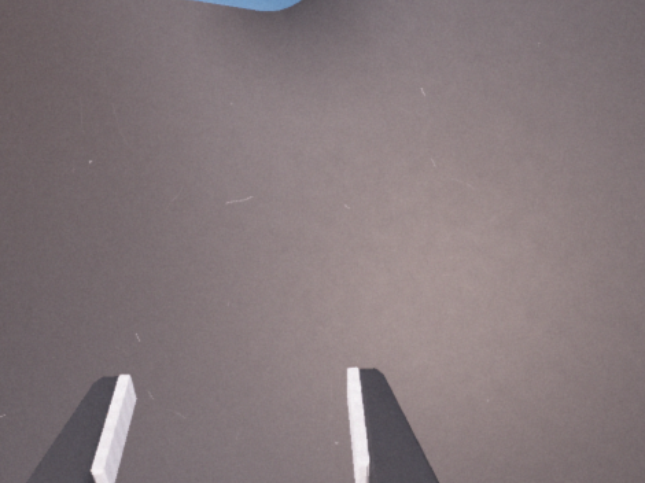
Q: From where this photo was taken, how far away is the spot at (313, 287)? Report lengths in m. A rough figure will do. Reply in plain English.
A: Its depth is about 0.30 m.
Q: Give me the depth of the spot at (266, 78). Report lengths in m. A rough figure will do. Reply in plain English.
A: The camera is 0.28 m from the spot at (266, 78).
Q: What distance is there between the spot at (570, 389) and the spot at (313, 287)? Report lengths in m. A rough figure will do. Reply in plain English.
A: I get 0.13 m.
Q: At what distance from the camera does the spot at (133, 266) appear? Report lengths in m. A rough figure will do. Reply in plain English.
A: Looks like 0.31 m.
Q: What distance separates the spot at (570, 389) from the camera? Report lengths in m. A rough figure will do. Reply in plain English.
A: Estimated at 0.30 m.
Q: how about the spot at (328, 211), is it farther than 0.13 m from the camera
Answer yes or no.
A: Yes
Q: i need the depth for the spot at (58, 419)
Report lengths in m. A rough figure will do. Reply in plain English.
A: The depth is 0.34 m.
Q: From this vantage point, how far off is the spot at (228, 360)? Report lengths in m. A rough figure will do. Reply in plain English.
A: Looks like 0.32 m.
